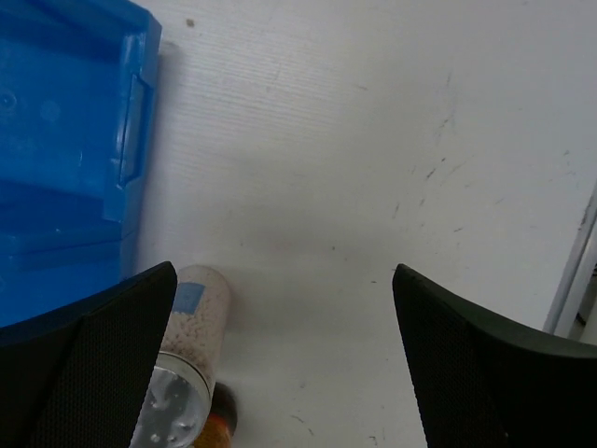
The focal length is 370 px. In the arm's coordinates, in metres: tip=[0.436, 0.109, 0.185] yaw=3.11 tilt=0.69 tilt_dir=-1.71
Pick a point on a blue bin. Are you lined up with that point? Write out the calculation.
Blue bin: pixel (79, 58)
Going straight down, the gripper lands at: (274, 209)
Gap right in the picture ≈ -0.147 m
Gap up in the picture ≈ 0.117 m
Picture right, in the arm's axes = (cos(yaw), sin(yaw)) = (cos(3.11), sin(3.11)) = (-1.000, 0.032)
Picture up, in the arm's axes = (-sin(yaw), cos(yaw)) = (-0.032, -1.000)
Move = gap right × picture right + gap up × picture up = -0.147 × (-1.000, 0.032) + 0.117 × (-0.032, -1.000) = (0.143, -0.122) m
New position = tip + move = (0.436, 0.109) + (0.143, -0.122) = (0.579, -0.013) m
Distance to move = √(0.143² + (-0.122)²) = 0.188 m
Lined up (within 0.02 m)? 0.188 ≥ 0.02, so no
